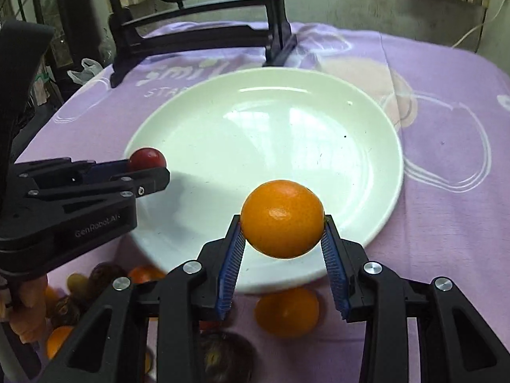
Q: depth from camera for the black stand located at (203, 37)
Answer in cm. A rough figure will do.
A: Roughly 37 centimeters
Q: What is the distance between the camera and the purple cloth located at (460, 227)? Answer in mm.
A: Roughly 158 millimeters
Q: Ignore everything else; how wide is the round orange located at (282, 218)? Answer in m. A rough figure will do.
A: Roughly 0.04 meters
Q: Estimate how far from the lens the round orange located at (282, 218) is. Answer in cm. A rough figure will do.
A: Roughly 10 centimeters
